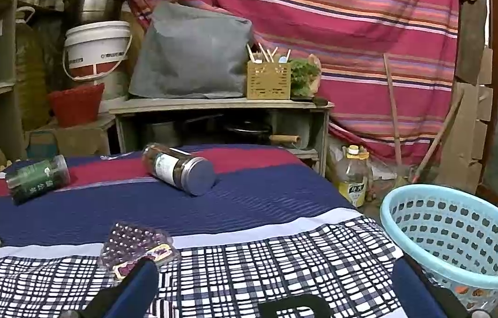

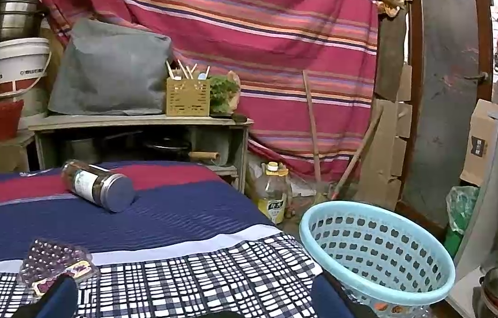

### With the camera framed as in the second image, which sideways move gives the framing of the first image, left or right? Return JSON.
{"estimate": "left"}

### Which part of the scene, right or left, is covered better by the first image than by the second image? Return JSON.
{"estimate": "left"}

